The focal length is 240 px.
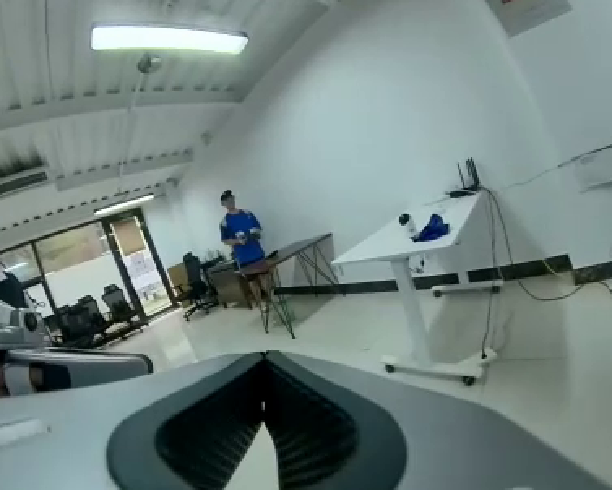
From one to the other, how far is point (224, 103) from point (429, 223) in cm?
266.4

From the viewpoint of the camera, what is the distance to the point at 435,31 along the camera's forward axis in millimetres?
1298

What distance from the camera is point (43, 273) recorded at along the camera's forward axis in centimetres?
290.8

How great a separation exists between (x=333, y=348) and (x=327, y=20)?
8.979ft

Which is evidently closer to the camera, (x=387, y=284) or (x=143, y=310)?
(x=387, y=284)

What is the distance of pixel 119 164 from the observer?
2925 millimetres

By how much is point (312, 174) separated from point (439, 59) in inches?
59.10

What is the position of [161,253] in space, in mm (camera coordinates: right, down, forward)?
(-2836, 198, 4304)

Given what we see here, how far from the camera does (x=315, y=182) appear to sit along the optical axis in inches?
96.93

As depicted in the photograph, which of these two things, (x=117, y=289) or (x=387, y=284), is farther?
(x=117, y=289)

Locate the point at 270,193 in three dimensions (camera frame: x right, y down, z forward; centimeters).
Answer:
(-43.1, -62.9, 292.3)

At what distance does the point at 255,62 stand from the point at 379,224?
2177mm

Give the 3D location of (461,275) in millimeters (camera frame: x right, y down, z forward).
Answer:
(1199, 234, 1758)

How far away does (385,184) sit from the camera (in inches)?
80.02

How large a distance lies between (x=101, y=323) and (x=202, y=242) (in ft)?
8.25

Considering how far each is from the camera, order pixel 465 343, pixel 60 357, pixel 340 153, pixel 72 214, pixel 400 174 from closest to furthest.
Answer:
pixel 60 357, pixel 465 343, pixel 400 174, pixel 340 153, pixel 72 214

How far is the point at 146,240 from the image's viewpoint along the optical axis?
4.12 metres

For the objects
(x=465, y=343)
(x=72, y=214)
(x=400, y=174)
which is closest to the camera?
(x=465, y=343)

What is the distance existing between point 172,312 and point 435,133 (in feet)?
16.30

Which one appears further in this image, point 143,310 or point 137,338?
point 143,310

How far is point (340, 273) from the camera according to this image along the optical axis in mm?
2655

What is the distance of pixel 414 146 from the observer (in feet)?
5.81

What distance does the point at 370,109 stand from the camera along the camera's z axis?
1851 millimetres
